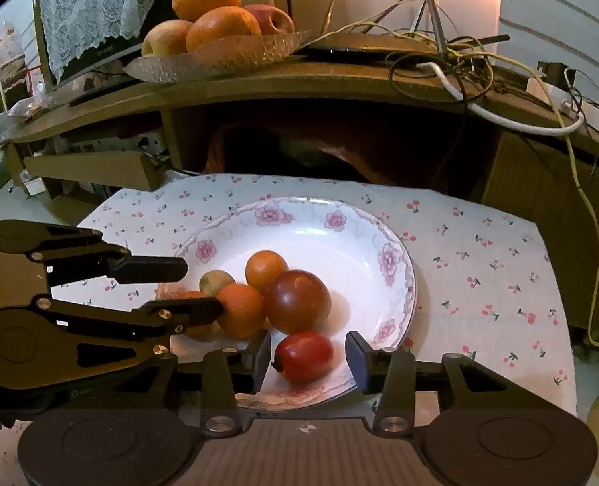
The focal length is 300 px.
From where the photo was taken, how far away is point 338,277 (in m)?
0.217

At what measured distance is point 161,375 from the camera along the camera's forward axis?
7.2 centimetres

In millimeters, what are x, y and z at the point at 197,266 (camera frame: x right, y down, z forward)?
(-81, 18, 227)

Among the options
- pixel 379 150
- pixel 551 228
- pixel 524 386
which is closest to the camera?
pixel 524 386

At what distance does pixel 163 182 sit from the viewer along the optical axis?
0.379 m

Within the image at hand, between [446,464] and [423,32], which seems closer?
[446,464]

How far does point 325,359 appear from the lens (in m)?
0.151

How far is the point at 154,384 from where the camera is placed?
6.6 centimetres

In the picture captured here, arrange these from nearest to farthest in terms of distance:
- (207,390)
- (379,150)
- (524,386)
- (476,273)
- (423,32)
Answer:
(207,390) < (524,386) < (476,273) < (379,150) < (423,32)

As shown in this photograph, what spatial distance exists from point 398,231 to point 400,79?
0.142 m

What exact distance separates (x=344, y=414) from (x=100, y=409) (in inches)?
5.48

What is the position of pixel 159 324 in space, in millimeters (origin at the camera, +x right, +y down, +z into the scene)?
(-65, 37, 122)

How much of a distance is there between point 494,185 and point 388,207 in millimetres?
124

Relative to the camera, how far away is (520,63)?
0.203m

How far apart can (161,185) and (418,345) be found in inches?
14.40

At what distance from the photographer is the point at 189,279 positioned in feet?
0.714

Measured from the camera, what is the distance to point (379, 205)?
0.918 feet

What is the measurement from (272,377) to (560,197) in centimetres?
32.3

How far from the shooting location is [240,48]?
0.796 ft

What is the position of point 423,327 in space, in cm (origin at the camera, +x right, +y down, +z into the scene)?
(8.5, 5.8, 18.5)

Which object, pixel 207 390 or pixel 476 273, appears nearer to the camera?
pixel 207 390

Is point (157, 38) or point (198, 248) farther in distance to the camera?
point (157, 38)

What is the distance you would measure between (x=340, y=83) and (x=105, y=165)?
0.368 m
